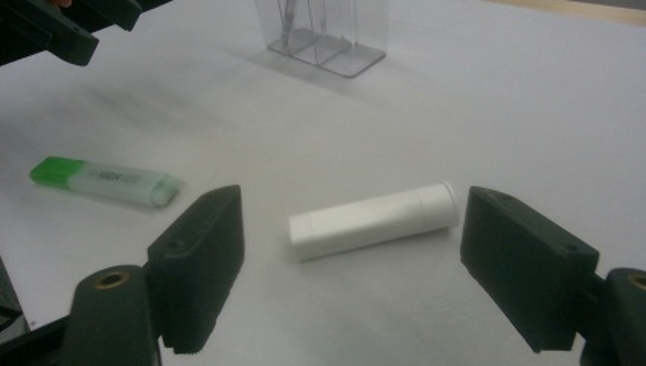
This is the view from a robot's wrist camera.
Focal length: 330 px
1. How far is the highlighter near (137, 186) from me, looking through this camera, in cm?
22.1 cm or so.
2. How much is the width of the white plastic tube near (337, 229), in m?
Around 0.023 m across.
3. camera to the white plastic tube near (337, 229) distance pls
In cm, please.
Its depth is about 17.2 cm.
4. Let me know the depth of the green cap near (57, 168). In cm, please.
Around 24.4 cm.
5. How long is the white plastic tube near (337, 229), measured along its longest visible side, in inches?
close to 3.4 in
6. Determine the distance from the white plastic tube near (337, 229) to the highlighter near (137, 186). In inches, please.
Close to 5.6 in.
